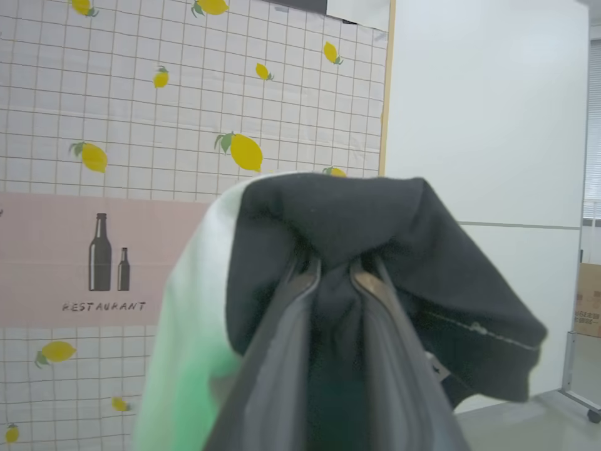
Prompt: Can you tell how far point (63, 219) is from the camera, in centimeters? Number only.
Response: 59.0

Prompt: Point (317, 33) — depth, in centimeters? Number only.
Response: 64.9

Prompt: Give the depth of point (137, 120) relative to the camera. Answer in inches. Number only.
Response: 23.6

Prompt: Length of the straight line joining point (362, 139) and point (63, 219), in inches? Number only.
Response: 24.6

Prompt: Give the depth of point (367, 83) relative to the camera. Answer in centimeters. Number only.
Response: 68.4

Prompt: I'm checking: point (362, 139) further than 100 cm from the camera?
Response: no

